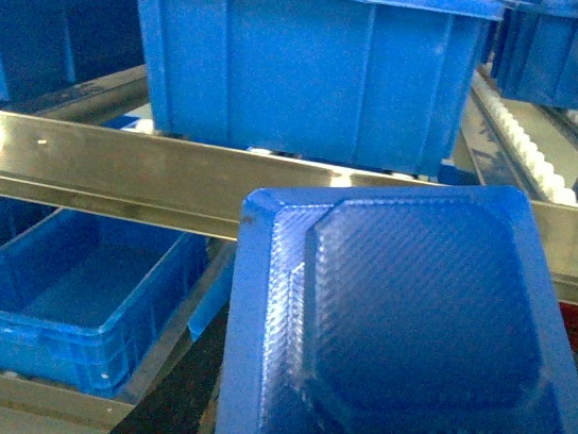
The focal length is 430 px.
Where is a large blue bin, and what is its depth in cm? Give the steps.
Location: (329, 69)
Endpoints: (146, 46), (468, 88)
Apparent span = √((468 − 146)² + (88 − 46)²) = 325 px
Real span ≈ 30.2 cm
Depth = focal length × real span / apparent span = 430 × 30.2 / 325 = 40.0 cm
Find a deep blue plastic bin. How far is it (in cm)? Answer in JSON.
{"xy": [63, 19], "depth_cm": 49.9}
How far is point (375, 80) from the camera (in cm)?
38.3
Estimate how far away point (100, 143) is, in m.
0.392
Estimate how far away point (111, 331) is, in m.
0.688
